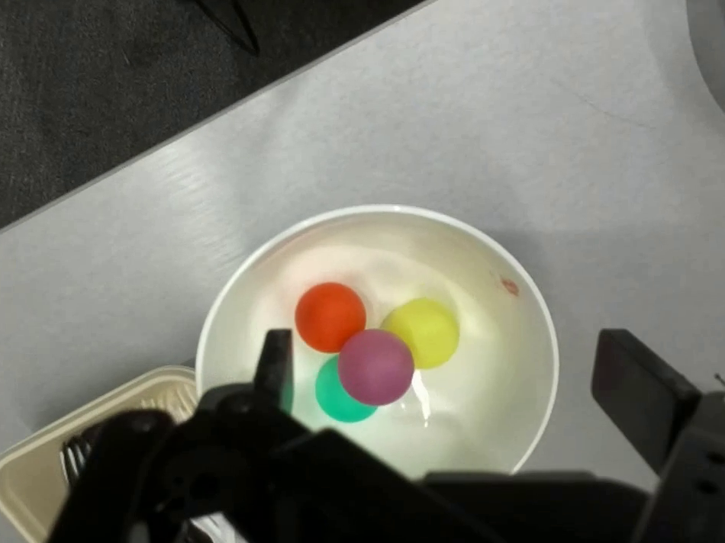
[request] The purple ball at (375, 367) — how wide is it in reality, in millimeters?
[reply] 41 mm
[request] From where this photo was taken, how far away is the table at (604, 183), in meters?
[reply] 0.324 m
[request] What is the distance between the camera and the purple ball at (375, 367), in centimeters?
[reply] 29.0 cm
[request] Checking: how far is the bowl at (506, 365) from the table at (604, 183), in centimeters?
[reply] 12.1 cm
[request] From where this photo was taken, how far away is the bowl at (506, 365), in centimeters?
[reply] 31.0 cm
